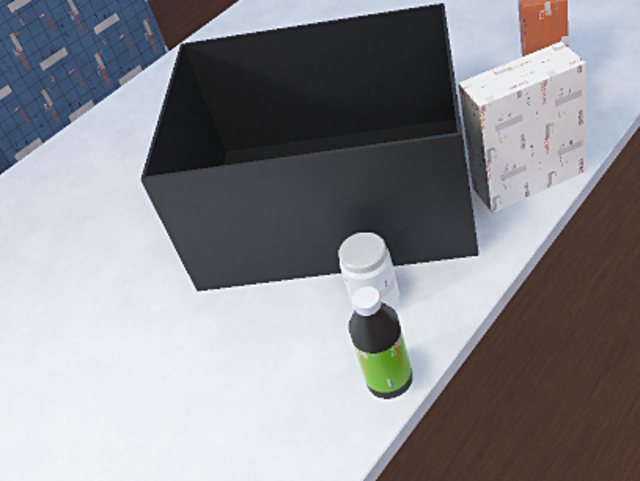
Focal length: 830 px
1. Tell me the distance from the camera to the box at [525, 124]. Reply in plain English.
The box at [525, 124] has a depth from the camera of 42.7 inches.
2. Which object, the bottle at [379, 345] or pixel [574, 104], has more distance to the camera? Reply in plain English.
As for the bottle at [379, 345] and pixel [574, 104], the farther away is pixel [574, 104].
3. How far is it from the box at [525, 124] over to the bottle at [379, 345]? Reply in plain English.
The vector from the box at [525, 124] to the bottle at [379, 345] has a length of 14.6 inches.
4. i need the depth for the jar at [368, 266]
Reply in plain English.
The distance from the camera to the jar at [368, 266] comes out to 40.3 inches.
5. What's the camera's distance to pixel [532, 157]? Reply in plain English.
Along the camera's viewing axis, pixel [532, 157] is 44.5 inches out.
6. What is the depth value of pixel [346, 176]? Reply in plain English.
Pixel [346, 176] has a depth from the camera of 40.6 inches.
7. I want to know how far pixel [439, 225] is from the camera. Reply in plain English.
Relative to the camera, pixel [439, 225] sits at a depth of 42.9 inches.
